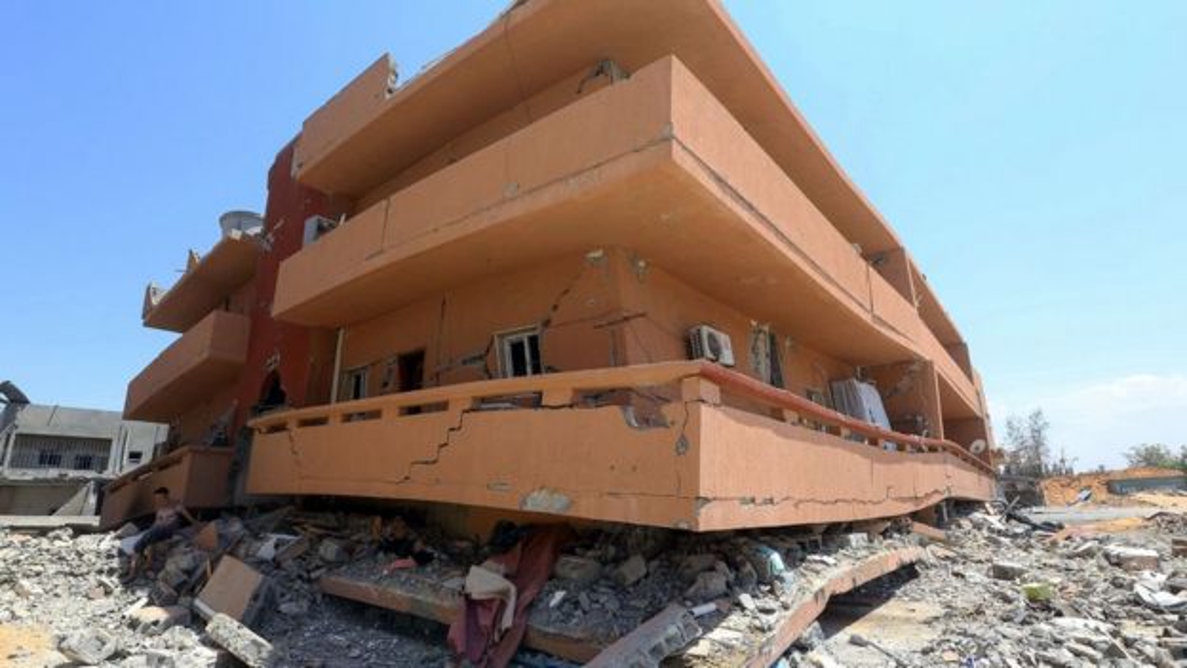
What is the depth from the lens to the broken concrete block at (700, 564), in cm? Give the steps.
Edges: (680, 572), (715, 555)
Actual span across the view ≈ 31.3 cm
Span in the image = sqrt((715 - 680)^2 + (572 - 555)^2) = 39 px
Focal length ≈ 630 px
Distance = focal length * actual span / span in the image = 630 * 31.3 / 39 = 505.6 cm
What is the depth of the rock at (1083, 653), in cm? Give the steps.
Edges: (1062, 644), (1102, 664)
Actual span across the view ≈ 39.6 cm
Span in the image = sqrt((1102 - 1062)^2 + (664 - 644)^2) = 45 px
Distance = focal length * actual span / span in the image = 630 * 39.6 / 45 = 554.4 cm
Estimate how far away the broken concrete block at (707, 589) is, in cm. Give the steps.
Edges: (686, 593), (728, 584)
Actual span across the view ≈ 33.3 cm
Span in the image = sqrt((728 - 686)^2 + (593 - 584)^2) = 43 px
Distance = focal length * actual span / span in the image = 630 * 33.3 / 43 = 487.9 cm
